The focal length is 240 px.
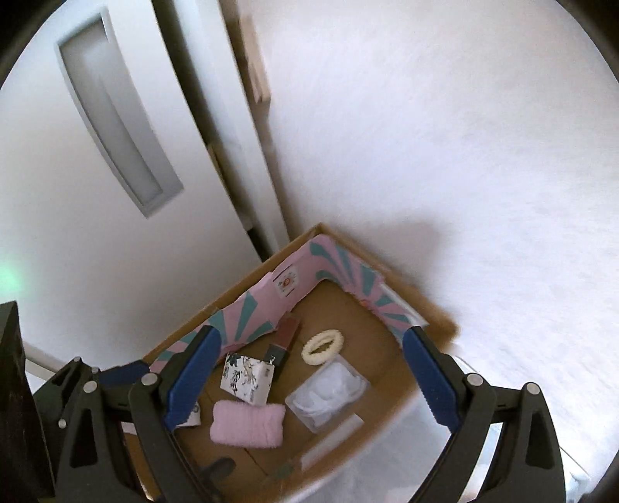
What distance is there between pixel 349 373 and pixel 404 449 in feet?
0.382

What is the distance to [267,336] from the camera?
11.85 inches

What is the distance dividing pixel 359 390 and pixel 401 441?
82 millimetres

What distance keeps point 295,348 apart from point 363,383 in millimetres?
94

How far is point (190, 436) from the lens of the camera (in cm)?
21.5

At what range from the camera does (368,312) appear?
11.56 inches

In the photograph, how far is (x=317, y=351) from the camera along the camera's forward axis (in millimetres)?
270

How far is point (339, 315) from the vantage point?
29.8 centimetres

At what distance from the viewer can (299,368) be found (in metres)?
0.266

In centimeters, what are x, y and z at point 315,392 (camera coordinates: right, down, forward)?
(0.7, 15.4, 24.1)

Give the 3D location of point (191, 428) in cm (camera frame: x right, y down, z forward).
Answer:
(-15.3, 22.3, 22.3)

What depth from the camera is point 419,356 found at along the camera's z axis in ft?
0.286

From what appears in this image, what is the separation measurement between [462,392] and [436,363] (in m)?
0.018

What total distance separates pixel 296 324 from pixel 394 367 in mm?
133

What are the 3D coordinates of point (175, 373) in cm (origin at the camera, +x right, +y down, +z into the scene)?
(-4.7, 4.0, 6.6)

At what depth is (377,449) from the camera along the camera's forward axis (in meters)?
0.188

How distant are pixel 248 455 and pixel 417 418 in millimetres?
200

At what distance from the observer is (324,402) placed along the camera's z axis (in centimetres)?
23.2
